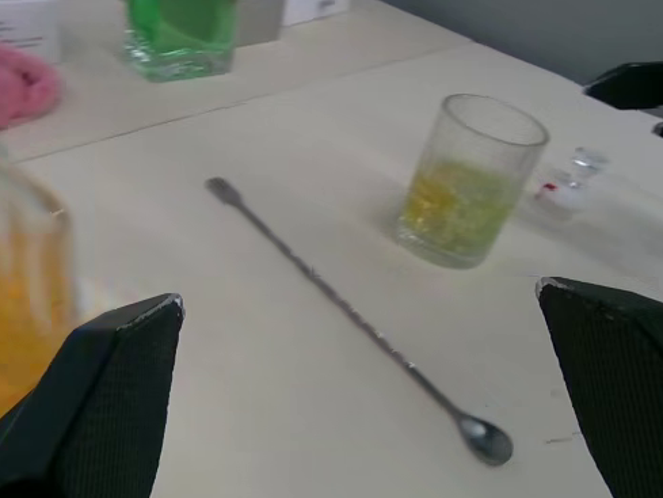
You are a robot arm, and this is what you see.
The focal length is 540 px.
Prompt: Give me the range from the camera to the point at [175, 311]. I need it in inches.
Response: Its depth is about 3.8 in.

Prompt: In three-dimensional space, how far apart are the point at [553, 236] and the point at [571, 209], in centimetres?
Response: Straight line: 3.7 cm.

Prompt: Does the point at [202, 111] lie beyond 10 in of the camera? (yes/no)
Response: yes

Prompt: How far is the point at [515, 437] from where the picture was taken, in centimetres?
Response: Estimated at 26.8 cm.

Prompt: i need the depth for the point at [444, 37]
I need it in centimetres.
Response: 83.9 cm from the camera.

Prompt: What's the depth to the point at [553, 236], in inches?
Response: The depth is 17.2 in.

